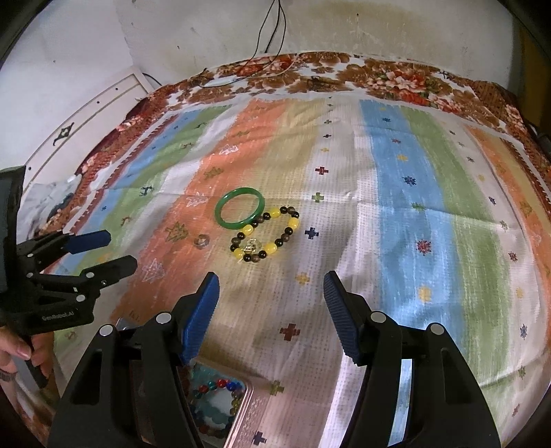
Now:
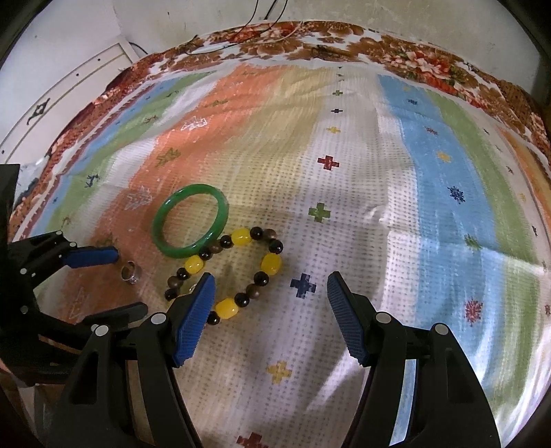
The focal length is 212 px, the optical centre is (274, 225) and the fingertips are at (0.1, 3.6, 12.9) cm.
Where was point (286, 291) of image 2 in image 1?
[303, 235]
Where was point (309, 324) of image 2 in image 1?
[317, 252]
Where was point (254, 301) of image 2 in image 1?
[285, 243]
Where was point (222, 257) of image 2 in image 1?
[264, 224]
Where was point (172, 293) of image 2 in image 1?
[235, 245]
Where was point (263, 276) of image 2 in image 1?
[289, 229]
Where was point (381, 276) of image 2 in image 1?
[355, 225]
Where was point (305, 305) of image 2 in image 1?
[313, 242]
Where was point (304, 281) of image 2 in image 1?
[312, 230]
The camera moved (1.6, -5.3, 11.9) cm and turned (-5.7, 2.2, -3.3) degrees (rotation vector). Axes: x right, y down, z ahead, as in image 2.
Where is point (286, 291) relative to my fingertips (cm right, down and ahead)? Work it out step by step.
Match in image 1: (303, 235)
Lens distortion: small
Without the rotation = (303, 235) rotated by (5.7, -2.2, 3.3) degrees = (295, 215)
Shift in y = 215 - 291 = -76 px
Pixels from centre = 215 - 225 = -10 px
Depth = (focal length * move down - pixels from centre * move ahead) / shift = (212 * (-5.3) - (-10) * 11.9) / (-76) = (-1123.6 - (-119)) / (-76) = -1004.6 / (-76) = 13.2 cm
Right of the camera = (x - centre x) * depth / focal length = (286 - 274) * 13.2 / 212 = 0.7 cm
Down from the camera = (y - centre y) * depth / focal length = (291 - 225) * 13.2 / 212 = 4.1 cm
From the fingertips = (right, down, depth) - fingertips = (0.7, 4.1, 13.2) - (0.1, 3.6, 12.9) = (0.6, 0.5, 0.3) cm
Between the fingers? yes
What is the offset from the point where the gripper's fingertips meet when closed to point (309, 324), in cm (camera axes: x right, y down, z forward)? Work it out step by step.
Match in image 1: (317, 252)
Lens distortion: too large to triangulate
Estimated depth ≈ 11.9 cm
Right of the camera ≈ 2.1 cm
Down from the camera ≈ 6.1 cm
From the fingertips = (right, down, depth) - fingertips = (2.1, 6.1, 11.9) - (0.1, 3.6, 12.9) = (2.0, 2.5, -1.0) cm
Between the fingers? no
